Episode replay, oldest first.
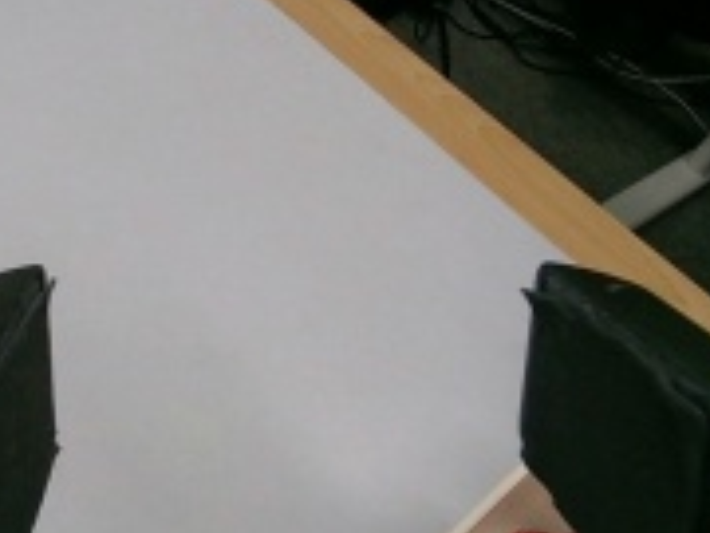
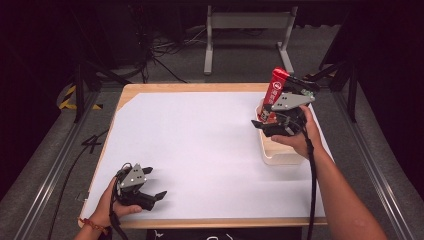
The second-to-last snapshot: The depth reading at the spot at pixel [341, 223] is 38 cm.
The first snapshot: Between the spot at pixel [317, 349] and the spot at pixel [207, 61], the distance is 17 cm.
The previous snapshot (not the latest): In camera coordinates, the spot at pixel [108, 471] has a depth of 27 cm.
